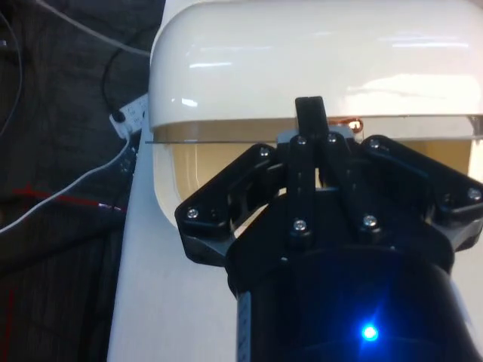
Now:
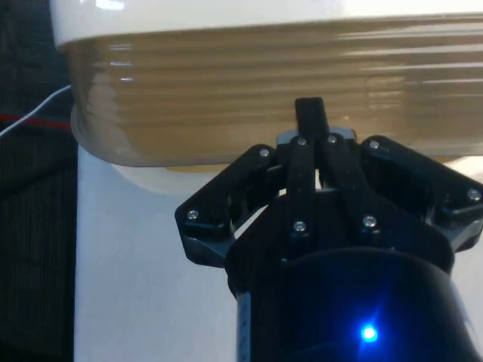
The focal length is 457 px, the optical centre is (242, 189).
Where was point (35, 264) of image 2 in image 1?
[45, 336]
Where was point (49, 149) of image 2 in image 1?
[74, 224]
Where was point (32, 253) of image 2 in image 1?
[45, 324]
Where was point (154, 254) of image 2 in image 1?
[182, 305]
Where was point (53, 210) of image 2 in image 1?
[70, 283]
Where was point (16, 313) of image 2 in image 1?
out of view
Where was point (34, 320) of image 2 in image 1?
out of view
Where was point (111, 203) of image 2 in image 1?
[150, 258]
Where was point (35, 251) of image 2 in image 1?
[47, 323]
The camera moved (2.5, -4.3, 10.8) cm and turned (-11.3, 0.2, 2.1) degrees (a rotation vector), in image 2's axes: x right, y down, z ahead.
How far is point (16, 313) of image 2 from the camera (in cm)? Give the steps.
Same point in image 1: out of view, so can't triangulate
Depth ≈ 156.8 cm
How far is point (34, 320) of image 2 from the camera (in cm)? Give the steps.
Same point in image 1: out of view, so can't triangulate
Depth ≈ 156.9 cm
